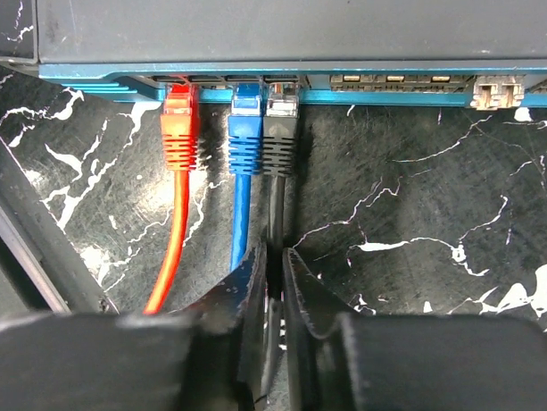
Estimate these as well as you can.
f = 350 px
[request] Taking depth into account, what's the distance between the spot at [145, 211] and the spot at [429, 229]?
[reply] approximately 12.6 cm
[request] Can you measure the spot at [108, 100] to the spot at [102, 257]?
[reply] approximately 7.6 cm
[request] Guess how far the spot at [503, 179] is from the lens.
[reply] approximately 13.3 cm
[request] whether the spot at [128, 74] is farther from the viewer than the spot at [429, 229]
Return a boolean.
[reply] false
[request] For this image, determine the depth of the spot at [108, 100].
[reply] approximately 16.4 cm
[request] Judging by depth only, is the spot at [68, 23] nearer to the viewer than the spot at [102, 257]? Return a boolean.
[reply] true
